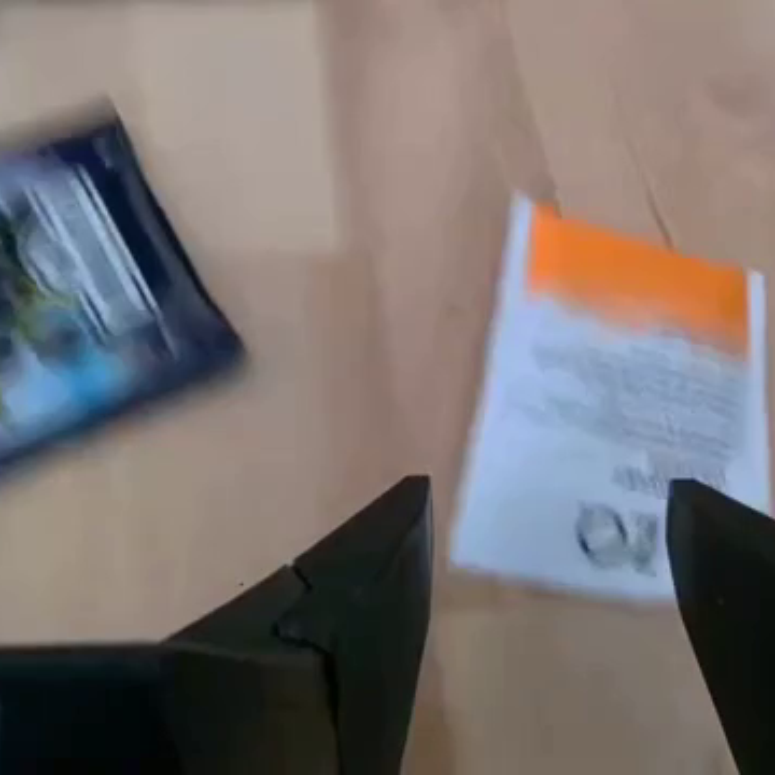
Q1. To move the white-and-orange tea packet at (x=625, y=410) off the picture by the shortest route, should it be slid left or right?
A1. right

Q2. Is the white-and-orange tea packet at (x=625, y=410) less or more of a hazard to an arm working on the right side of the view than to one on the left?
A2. more

